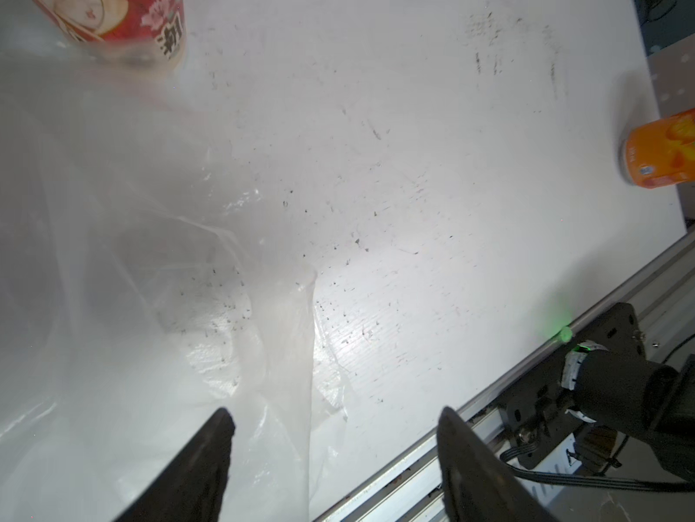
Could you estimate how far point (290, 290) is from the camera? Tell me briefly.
Point (290, 290) appears at a camera distance of 20.7 centimeters.
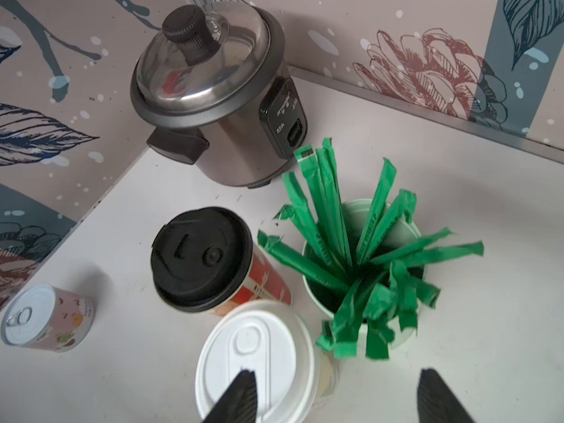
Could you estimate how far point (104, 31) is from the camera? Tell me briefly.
Point (104, 31) appears at a camera distance of 59.4 centimeters.
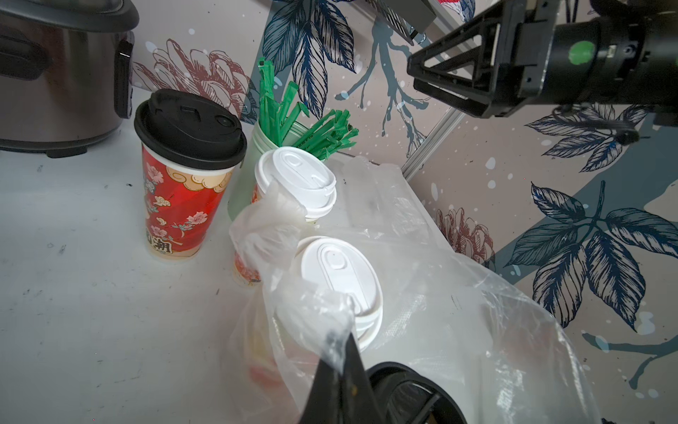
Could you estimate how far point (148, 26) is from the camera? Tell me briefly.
Point (148, 26) appears at a camera distance of 45.4 centimeters.
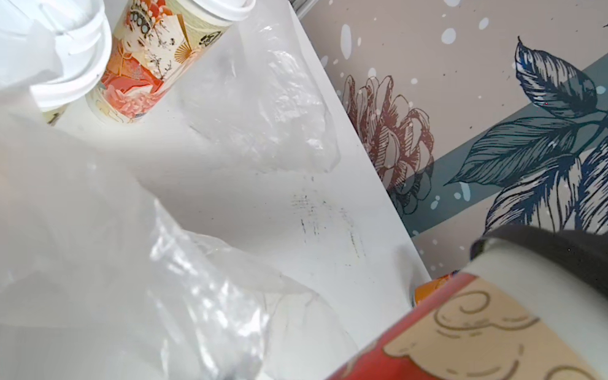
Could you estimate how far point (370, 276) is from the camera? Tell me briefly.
Point (370, 276) appears at a camera distance of 58.5 centimeters.
